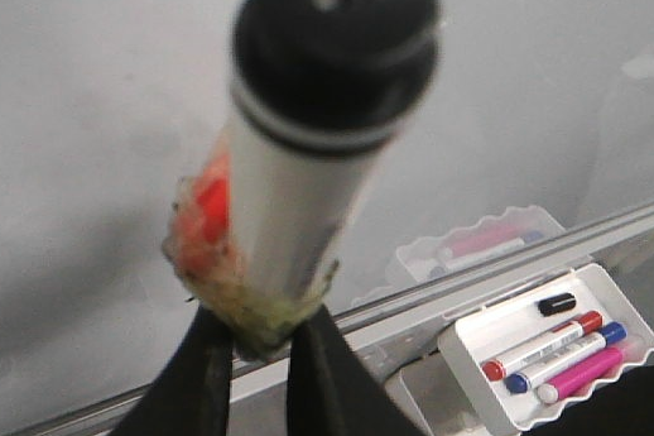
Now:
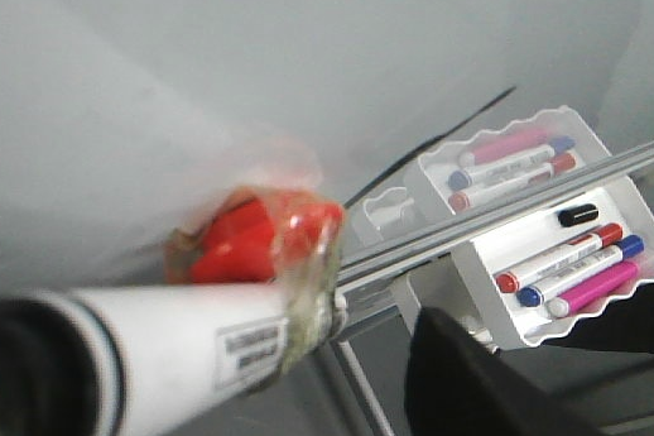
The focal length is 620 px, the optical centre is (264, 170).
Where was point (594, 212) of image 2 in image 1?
[572, 301]
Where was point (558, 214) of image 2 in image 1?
[538, 304]
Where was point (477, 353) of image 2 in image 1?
on the gripper
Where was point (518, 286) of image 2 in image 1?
[504, 373]
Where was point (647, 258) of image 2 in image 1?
[629, 344]
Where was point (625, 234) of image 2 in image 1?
[606, 321]
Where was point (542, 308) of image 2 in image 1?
[531, 395]
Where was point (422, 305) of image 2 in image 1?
[419, 406]
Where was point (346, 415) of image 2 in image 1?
out of view
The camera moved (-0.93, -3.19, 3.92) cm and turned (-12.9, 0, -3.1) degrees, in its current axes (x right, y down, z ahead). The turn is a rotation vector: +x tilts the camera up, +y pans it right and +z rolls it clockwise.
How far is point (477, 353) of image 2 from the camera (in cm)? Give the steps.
In image 1: it moves with the camera, so can't triangulate
Estimated depth ≈ 9.6 cm
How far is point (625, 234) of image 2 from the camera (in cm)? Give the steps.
In image 1: (606, 321)
Lens distortion: small
Without the rotation = (606, 321) rotated by (12.9, 0, 3.1) degrees = (591, 196)
Shift in y = 196 − 234 = -38 px
Pixels from centre = 196 − 170 = 26 px
Depth = (focal length × move down − pixels from centre × move ahead) / shift = (620 × (-3.19) − 26 × 3.92) / (-38) = (-1977.8 − 101.92) / (-38) = -2079.72 / (-38) = 54.7 cm
